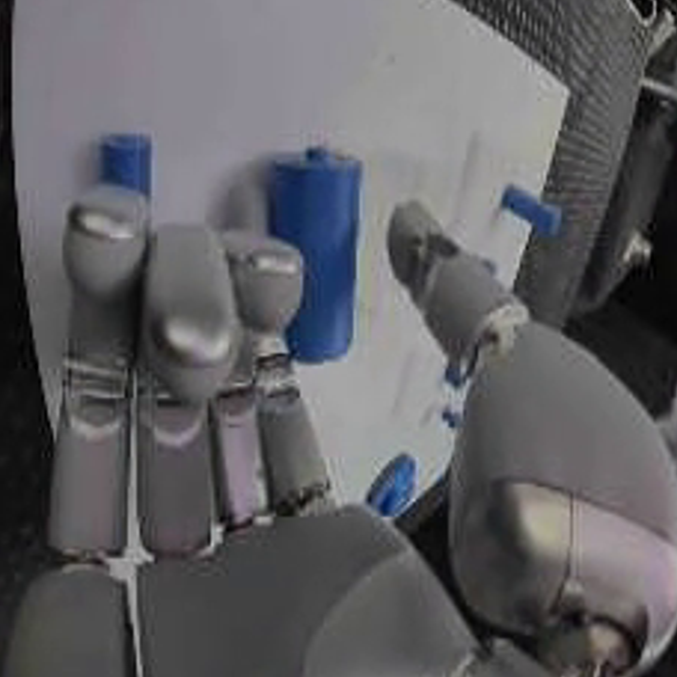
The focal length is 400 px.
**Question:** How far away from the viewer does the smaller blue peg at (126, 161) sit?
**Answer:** 0.090m.

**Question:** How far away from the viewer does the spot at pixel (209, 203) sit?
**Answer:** 0.130m.

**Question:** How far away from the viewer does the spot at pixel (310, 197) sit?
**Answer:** 0.124m.

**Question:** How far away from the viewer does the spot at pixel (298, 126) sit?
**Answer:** 0.140m.

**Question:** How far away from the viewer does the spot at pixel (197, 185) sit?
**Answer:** 0.124m.

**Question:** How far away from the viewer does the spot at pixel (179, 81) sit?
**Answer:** 0.104m.

